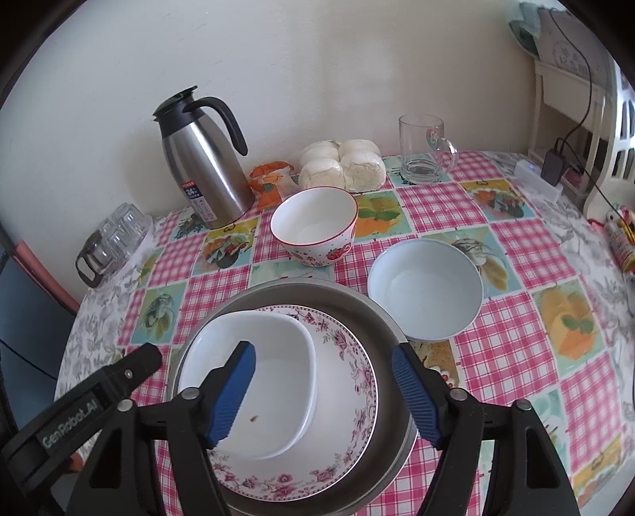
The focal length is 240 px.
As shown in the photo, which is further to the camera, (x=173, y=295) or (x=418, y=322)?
(x=173, y=295)

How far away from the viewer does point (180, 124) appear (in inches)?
11.54

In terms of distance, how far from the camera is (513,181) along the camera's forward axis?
34.7 cm

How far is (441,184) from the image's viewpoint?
383 millimetres

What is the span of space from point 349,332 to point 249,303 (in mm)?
112

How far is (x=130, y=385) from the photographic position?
9.3 cm

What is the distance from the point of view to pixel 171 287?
377 mm

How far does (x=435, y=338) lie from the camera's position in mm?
181

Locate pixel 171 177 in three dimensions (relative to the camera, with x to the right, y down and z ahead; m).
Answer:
(-0.396, -0.268, 0.511)

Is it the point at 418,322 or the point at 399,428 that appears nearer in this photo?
the point at 399,428

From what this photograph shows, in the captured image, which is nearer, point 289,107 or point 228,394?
point 228,394

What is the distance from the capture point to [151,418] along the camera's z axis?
6.1 centimetres

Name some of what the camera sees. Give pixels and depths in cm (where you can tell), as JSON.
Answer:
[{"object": "glass mug", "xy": [425, 149]}, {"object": "plain pale bowl", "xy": [425, 289], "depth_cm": 24.0}, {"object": "strawberry-print bowl", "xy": [315, 226], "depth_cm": 35.4}, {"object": "steel thermos jug", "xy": [203, 166], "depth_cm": 35.4}, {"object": "metal basin", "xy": [357, 309], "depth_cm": 21.7}, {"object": "orange packet", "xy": [271, 182], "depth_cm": 41.5}]

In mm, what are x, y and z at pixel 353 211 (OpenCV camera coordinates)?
(40, -86, 296)

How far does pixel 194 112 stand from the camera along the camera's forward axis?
297 millimetres

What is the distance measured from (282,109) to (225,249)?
0.320 meters

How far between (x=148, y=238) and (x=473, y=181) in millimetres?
756

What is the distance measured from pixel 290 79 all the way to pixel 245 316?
470 mm
